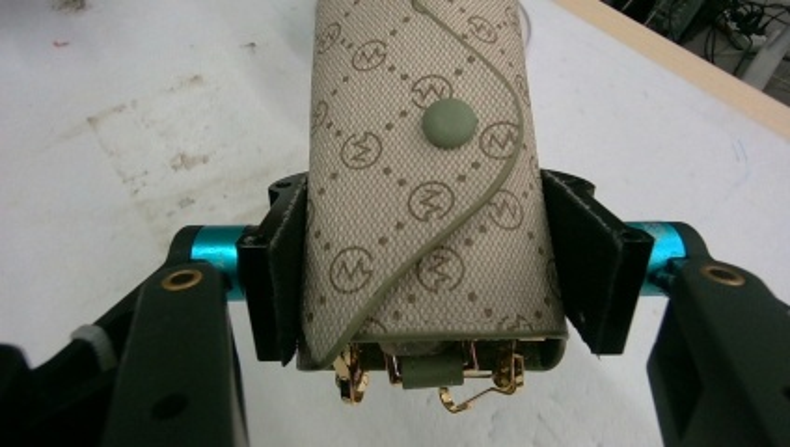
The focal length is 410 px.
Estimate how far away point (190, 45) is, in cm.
29.9
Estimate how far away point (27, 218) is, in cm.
21.2
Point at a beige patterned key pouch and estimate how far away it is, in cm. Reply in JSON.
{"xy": [429, 265], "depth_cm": 8.7}
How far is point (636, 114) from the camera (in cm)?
28.3
